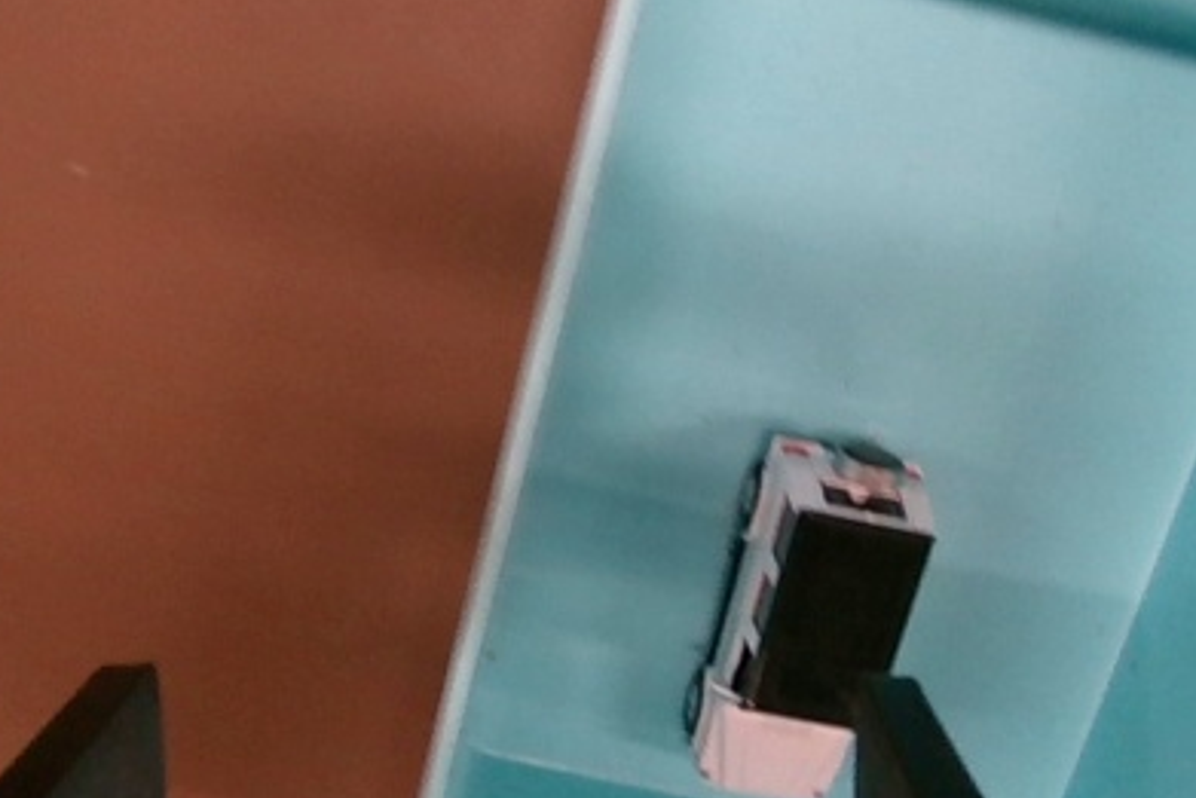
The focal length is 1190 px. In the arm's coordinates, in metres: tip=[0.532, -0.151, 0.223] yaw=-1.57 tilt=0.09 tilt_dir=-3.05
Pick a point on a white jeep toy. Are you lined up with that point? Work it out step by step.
White jeep toy: pixel (815, 616)
Going straight down, the gripper lands at: (543, 412)
Offset right in the picture ≈ 0.078 m
Offset up in the picture ≈ -0.081 m
Picture right, in the arm's axes = (cos(yaw), sin(yaw)) = (cos(-1.57), sin(-1.57)) = (0.001, -1.000)
Picture up, in the arm's axes = (-sin(yaw), cos(yaw)) = (1.000, 0.001)
Move = offset right × picture right + offset up × picture up = 0.078 × (0.001, -1.000) + (-0.081) × (1.000, 0.001) = (-0.081, -0.078) m
New position = tip + move = (0.532, -0.151) + (-0.081, -0.078) = (0.451, -0.229) m
Length of the move = √((-0.081)² + (-0.078)²) = 0.112 m
Lined up (within 0.02 m)? 0.112 ≥ 0.02, so no
